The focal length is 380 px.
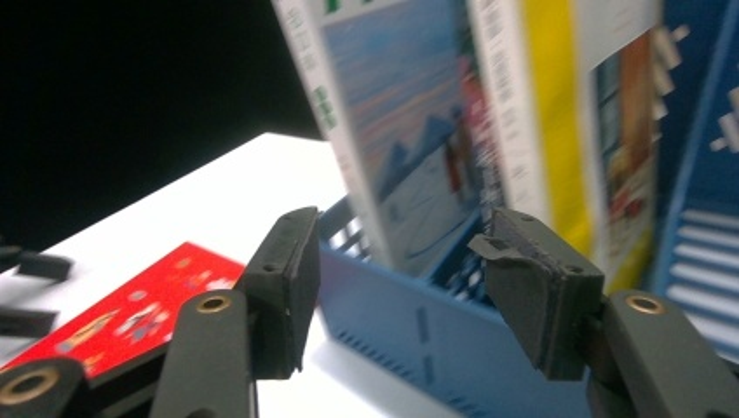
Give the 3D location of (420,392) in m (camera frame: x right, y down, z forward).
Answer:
(0.030, 0.106, 0.218)

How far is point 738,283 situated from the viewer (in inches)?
9.59

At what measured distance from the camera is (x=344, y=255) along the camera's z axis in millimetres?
194

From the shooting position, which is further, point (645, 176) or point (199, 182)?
point (199, 182)

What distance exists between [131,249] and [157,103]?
909 millimetres

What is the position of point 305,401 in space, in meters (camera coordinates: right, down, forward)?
(-0.038, 0.116, 0.227)

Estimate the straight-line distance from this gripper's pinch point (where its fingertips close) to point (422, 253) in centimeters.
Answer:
14.0

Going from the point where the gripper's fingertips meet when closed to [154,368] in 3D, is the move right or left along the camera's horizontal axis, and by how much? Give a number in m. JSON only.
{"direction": "left", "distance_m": 0.043}

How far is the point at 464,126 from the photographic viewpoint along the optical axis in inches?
10.81

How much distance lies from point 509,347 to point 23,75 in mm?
1219

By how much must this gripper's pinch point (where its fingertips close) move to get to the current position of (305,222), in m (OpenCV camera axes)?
(-0.024, -0.003, -0.021)

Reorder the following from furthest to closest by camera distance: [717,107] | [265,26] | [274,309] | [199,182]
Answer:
[265,26], [199,182], [717,107], [274,309]

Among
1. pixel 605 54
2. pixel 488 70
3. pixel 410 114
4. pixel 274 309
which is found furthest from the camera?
pixel 410 114

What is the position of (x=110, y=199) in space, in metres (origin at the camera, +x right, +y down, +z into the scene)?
(-0.743, -0.029, 1.082)

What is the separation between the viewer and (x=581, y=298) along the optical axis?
0.226 ft

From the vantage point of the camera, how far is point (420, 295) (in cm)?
16.7

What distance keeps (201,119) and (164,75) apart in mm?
168

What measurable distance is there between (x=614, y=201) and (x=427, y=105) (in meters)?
0.118

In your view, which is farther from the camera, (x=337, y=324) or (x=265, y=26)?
(x=265, y=26)

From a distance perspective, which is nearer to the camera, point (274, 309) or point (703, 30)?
point (274, 309)

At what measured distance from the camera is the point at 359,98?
0.643 feet

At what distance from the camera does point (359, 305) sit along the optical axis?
0.683 ft

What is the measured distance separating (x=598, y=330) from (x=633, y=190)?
18.5 centimetres

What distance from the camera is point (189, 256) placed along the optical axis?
1.158 ft

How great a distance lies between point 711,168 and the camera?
288 mm

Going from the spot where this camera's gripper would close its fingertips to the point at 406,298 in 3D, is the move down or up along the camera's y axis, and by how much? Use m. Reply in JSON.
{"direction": "down", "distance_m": 0.035}

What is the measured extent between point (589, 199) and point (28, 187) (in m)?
1.224
